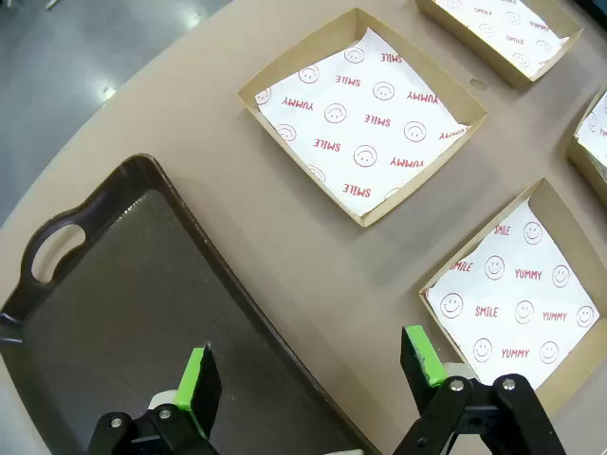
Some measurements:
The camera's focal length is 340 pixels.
[request] How far is the spot at (36,390) from the brown tray seen at (115,285) (meters)?
[reply] 0.172 meters
[request] In this picture, how far from the camera is the spot at (121,400) (meters)?
[reply] 0.247 meters
[request] Tell me which of the spot at (458,391) and the spot at (445,76) sits nearer to the lens.
[reply] the spot at (458,391)
[request] Find the real distance, not the image one, between the spot at (360,214) and the spot at (121,400). In meters, please.
[reply] 0.257 meters
